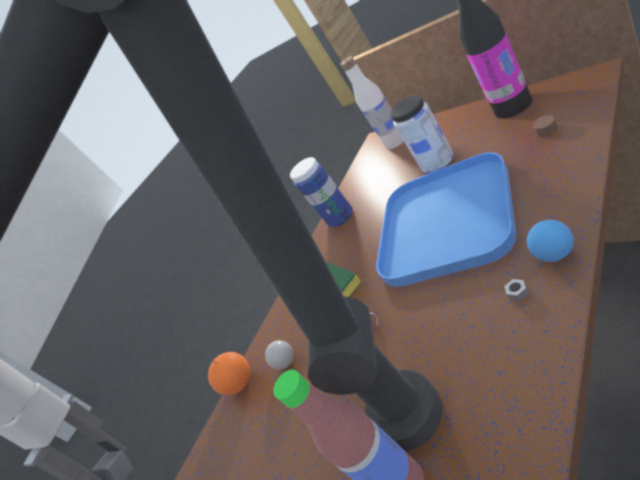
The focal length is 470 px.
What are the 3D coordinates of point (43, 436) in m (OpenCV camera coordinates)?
(-0.353, 0.251, 0.605)

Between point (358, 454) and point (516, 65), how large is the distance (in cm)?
76.9

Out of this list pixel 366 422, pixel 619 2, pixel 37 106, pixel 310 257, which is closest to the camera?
pixel 37 106

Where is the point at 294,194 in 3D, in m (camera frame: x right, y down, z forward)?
(-0.155, -0.275, 2.833)

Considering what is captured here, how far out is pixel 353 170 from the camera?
3.883 feet

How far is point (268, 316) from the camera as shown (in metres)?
0.960

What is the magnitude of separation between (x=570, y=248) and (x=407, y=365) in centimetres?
27.1

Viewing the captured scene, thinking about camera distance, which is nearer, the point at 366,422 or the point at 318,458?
the point at 366,422

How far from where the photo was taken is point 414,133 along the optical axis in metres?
0.911

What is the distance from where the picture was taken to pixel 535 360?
57.2cm

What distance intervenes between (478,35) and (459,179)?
0.258 metres

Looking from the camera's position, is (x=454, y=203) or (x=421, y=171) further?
(x=421, y=171)

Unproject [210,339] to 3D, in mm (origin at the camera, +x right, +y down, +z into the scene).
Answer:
(-518, 473, 2250)

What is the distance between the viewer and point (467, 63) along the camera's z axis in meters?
1.138

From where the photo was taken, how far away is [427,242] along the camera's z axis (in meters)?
0.831

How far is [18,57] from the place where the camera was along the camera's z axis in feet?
1.041

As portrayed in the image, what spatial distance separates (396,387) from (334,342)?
0.122 m

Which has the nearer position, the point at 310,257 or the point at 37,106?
the point at 37,106

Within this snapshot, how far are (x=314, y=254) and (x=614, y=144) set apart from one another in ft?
1.990

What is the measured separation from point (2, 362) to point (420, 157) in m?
0.764

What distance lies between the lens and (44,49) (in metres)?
0.314

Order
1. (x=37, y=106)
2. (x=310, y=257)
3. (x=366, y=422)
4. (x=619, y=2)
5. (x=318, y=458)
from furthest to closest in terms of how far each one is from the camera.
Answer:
1. (x=619, y=2)
2. (x=318, y=458)
3. (x=366, y=422)
4. (x=310, y=257)
5. (x=37, y=106)

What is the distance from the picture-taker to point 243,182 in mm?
377
